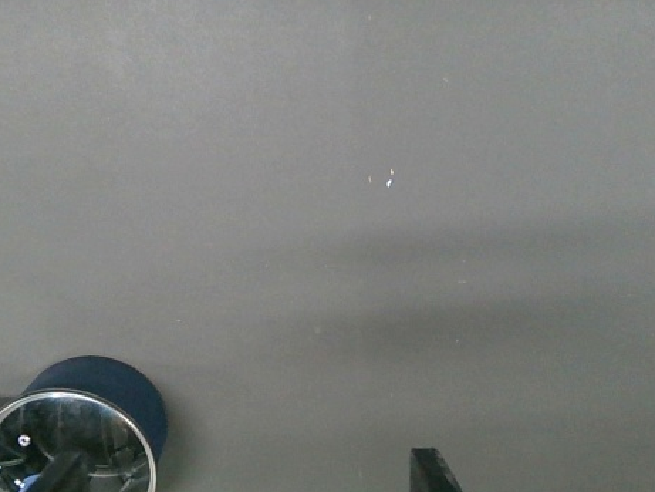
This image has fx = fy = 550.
**I need the actual distance from the spot at pixel 604,74 to the dark blue pot seen at 103,391, not the on-screen one.**
56.1 cm

**the spot at pixel 336,461 vs the dark blue pot seen at 103,391, which is further away**
the spot at pixel 336,461

**Can you estimate how far the spot at pixel 192,87 is from the spot at pixel 195,243?**
14.9 cm

**Which one is closer to the lens, the spot at pixel 192,87 or the spot at pixel 253,380, in this image?**
the spot at pixel 192,87

**i need the depth for the spot at pixel 256,137**
52.3 cm

**What is the true 3D distance from the spot at pixel 426,147 to the spot at pixel 256,137?**
16.2 cm

**Check whether the distance from the camera to the spot at pixel 426,147 is below 69 cm. (yes/no)**
yes

**Report the depth value at the spot at pixel 604,74.**
53.1 cm

